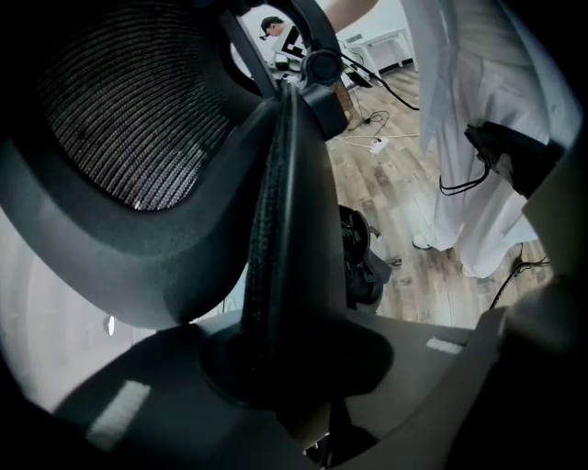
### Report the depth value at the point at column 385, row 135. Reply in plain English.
The camera is 1.1 m from the point at column 385, row 135.

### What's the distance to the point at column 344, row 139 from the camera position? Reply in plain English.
About 1.4 m.

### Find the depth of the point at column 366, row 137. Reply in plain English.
The point at column 366, row 137 sits about 1.2 m away.

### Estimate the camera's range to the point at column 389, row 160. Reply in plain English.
Around 1.0 m.

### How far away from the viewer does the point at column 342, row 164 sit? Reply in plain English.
The camera is 1.3 m from the point at column 342, row 164.

